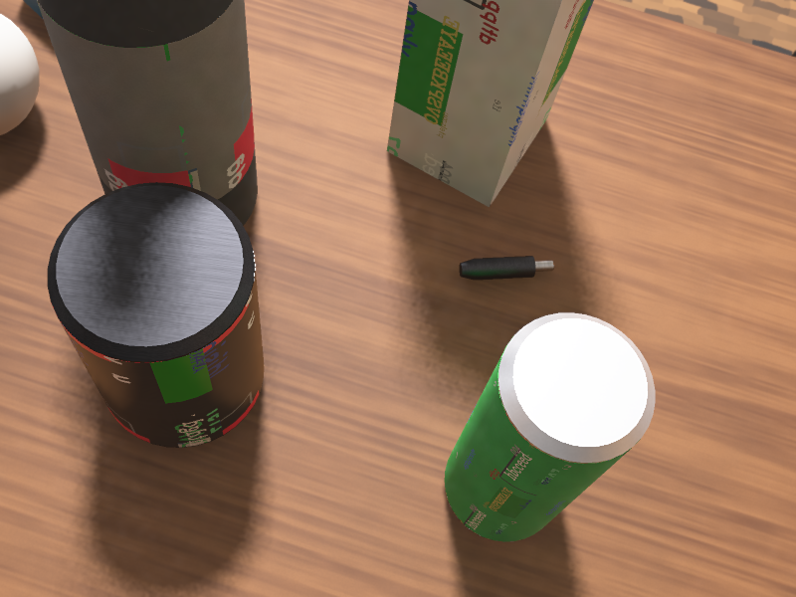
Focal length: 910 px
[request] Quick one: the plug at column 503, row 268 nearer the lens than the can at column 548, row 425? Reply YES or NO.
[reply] NO
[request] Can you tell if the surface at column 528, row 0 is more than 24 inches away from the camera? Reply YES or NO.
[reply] NO
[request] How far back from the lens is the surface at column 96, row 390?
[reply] About 16.6 inches from the camera.
